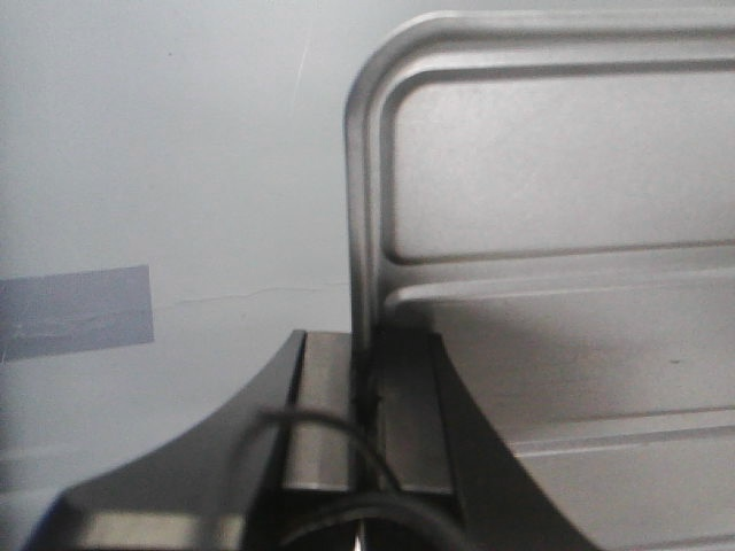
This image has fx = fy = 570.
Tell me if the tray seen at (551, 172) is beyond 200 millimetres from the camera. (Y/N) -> N
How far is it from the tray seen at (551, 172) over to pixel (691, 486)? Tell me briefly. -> Roughly 103 millimetres.
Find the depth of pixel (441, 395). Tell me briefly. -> The depth is 94 millimetres.
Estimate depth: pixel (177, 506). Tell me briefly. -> Somewhere near 60 millimetres.
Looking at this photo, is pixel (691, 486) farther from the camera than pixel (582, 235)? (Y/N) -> Y
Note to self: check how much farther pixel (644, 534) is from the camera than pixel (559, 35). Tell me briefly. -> I'd say 54 millimetres.
